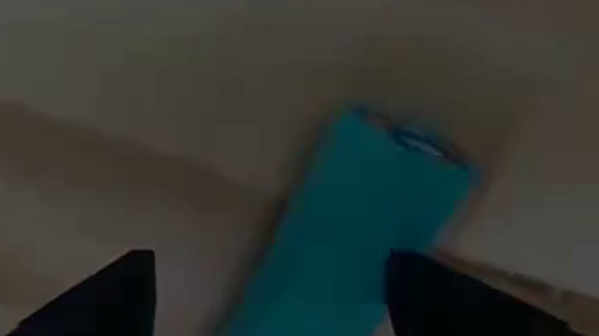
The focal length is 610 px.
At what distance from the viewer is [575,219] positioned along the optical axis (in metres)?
0.12

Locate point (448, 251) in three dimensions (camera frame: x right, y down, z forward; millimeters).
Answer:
(28, 16, 121)

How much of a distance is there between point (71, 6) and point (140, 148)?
0.096 feet

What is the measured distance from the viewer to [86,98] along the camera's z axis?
11.1cm

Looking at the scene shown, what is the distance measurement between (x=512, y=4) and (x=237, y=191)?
0.06 m

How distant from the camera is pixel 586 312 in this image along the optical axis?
125mm

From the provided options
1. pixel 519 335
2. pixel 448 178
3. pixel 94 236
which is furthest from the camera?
pixel 94 236

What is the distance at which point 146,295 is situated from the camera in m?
0.09

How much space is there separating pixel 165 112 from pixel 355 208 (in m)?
0.04

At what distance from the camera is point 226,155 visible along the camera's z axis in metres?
0.12

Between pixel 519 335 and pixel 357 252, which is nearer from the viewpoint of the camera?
pixel 519 335

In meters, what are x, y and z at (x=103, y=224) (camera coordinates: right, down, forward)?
(-0.041, 0.012, 0.122)

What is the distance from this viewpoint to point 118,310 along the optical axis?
0.07m

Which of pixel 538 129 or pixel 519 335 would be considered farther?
pixel 538 129

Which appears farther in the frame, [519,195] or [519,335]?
[519,195]

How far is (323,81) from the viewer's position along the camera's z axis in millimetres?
108

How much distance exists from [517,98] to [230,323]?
0.07 m

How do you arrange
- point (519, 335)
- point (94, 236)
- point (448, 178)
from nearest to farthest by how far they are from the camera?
point (519, 335) → point (448, 178) → point (94, 236)

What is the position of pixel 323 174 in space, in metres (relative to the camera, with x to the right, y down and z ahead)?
(0.004, 0.001, 0.104)

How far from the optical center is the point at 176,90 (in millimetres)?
110

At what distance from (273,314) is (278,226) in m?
0.02

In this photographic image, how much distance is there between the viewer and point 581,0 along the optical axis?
0.334 ft

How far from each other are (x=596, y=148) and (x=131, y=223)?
8.7 cm
